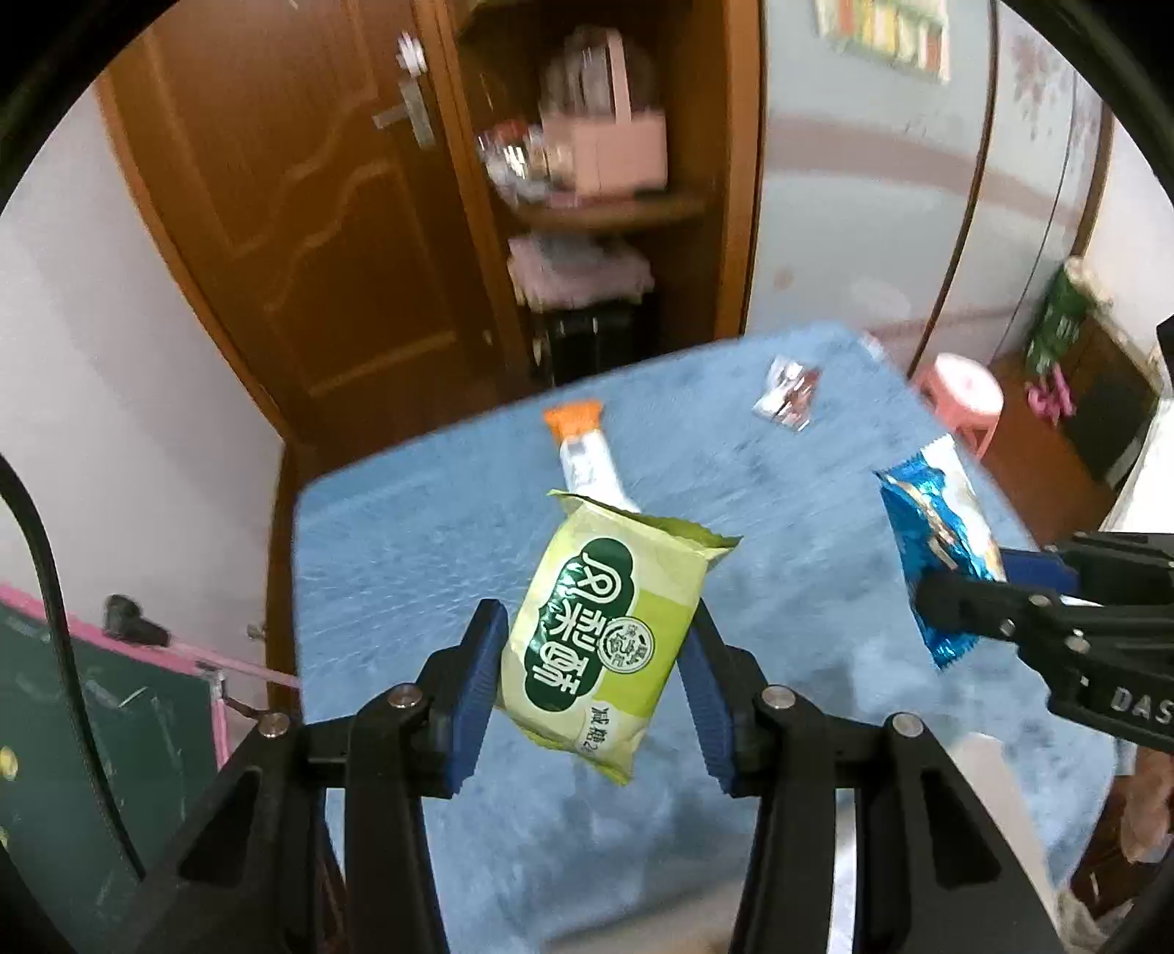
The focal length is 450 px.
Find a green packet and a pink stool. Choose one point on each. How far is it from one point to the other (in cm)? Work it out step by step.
Green packet: at (613, 594), depth ≈ 10.3 cm
Pink stool: at (960, 389), depth ≈ 88.5 cm
Gap across the image ≈ 107.0 cm
Depth gap = 88.5 − 10.3 = 78.2 cm
Total distance = √(gap across the image² + depth gap²) = √(107.0² + 78.2²) = 132.5 cm
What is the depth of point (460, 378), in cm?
148.9
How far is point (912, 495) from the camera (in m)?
0.119
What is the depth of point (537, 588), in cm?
10.7
